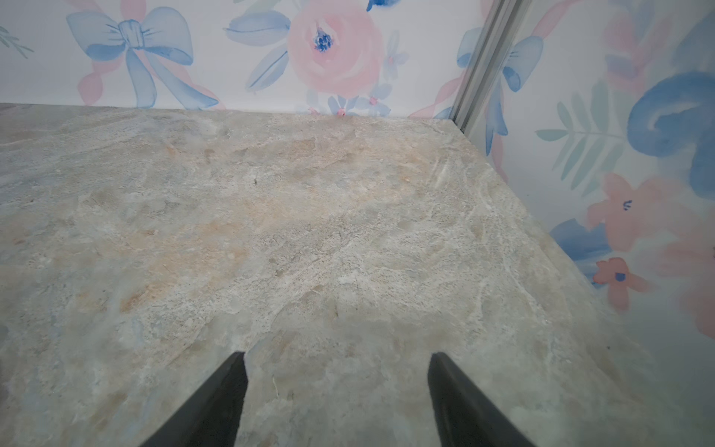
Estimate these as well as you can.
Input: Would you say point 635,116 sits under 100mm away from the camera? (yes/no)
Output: No
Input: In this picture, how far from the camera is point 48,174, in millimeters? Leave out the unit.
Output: 256
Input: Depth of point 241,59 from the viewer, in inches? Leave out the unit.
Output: 14.5
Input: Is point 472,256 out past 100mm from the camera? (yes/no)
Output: Yes
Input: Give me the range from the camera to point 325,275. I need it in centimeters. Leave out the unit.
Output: 20.9
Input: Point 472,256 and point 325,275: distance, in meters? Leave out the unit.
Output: 0.139
